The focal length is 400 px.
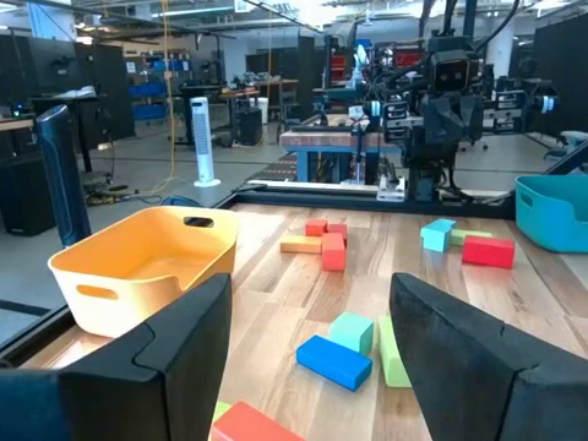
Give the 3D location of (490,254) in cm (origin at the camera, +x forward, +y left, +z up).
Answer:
(52.9, -25.8, -4.4)

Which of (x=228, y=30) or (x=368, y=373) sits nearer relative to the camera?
(x=368, y=373)

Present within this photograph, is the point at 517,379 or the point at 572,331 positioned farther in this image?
the point at 572,331

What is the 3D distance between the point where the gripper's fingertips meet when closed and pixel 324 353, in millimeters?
260

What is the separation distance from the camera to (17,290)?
222.3cm

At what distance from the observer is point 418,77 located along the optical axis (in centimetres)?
64.8

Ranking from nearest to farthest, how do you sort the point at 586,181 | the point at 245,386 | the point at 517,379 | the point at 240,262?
the point at 517,379 → the point at 245,386 → the point at 240,262 → the point at 586,181

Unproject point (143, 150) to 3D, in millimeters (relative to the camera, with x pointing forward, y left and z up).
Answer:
(5249, 2013, 944)

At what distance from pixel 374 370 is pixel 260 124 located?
17.245 feet

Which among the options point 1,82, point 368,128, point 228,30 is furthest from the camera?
point 228,30

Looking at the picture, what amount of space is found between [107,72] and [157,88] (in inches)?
27.98

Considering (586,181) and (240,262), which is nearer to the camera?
(240,262)

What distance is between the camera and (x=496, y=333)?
0.237ft

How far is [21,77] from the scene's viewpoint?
345.7cm

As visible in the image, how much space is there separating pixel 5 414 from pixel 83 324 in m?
0.40

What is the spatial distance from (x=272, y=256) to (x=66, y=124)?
63.44 inches

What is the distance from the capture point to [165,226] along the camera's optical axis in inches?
21.06

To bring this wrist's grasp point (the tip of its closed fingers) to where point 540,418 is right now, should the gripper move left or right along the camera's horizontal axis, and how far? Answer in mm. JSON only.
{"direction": "right", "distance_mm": 28}

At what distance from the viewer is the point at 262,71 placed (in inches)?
202.84

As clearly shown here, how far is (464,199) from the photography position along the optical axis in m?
0.74

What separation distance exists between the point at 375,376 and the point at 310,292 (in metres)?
0.15

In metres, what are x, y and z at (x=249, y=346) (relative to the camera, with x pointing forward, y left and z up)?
(0.388, 0.044, -0.124)

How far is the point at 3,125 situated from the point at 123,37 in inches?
98.58

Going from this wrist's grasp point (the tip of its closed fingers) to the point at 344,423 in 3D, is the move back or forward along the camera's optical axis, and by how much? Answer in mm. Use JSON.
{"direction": "forward", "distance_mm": 189}

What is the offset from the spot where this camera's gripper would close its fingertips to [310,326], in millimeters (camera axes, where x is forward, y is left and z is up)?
(308, -11, -91)

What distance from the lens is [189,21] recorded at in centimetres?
496.5

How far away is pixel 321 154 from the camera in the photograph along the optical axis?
1.91m
